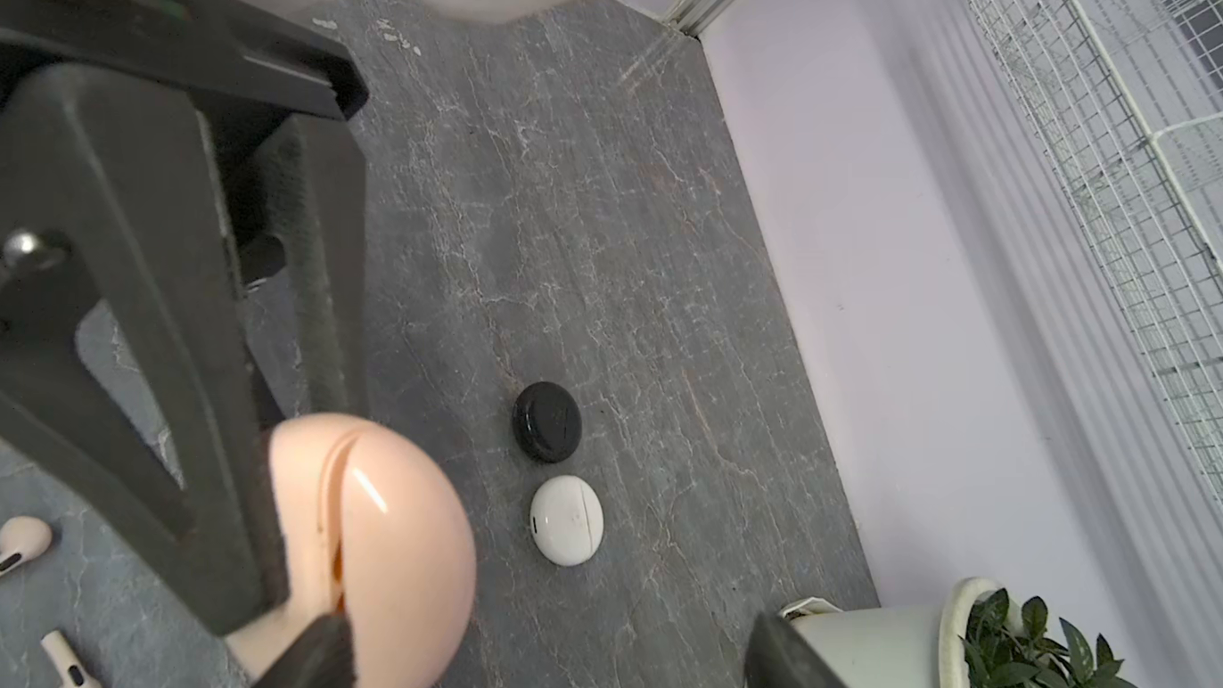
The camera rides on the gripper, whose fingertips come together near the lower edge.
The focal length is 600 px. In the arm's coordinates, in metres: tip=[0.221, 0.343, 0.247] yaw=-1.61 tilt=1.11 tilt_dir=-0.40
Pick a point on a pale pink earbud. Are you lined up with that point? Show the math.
Pale pink earbud: at (24, 536)
Where the gripper would land if it went straight down: (235, 670)
Gap right in the image ≈ -0.088 m
Gap up in the image ≈ 0.040 m
Image right, in the arm's axes = (cos(yaw), sin(yaw)) = (cos(-1.61), sin(-1.61)) = (-0.039, -0.999)
Image up, in the arm's axes = (-sin(yaw), cos(yaw)) = (0.999, -0.039)
Move = gap right × image right + gap up × image up = -0.088 × (-0.039, -0.999) + 0.040 × (0.999, -0.039) = (0.043, 0.086) m
Target = tip + move = (0.221, 0.343) + (0.043, 0.086) = (0.264, 0.429) m
Distance to move = √(0.043² + 0.086²) = 0.096 m
Lined up (within 0.02 m)? 0.096 ≥ 0.02, so no
